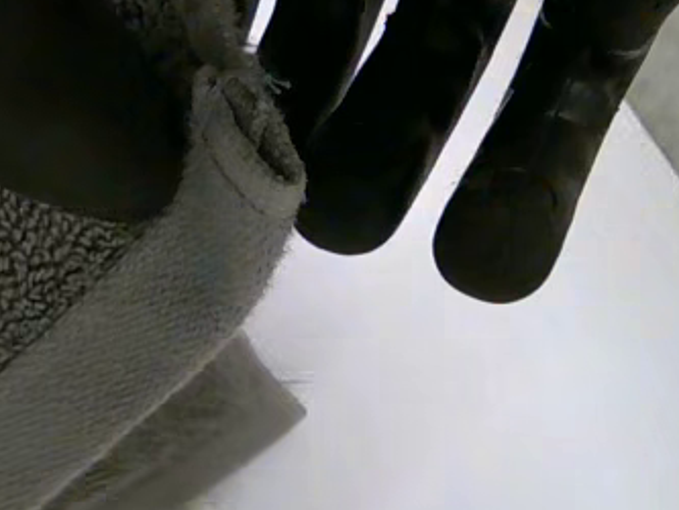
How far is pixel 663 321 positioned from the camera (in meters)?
0.557

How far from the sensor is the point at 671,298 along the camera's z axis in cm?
57.5

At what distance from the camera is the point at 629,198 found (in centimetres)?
59.8

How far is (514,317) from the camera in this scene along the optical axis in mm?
461
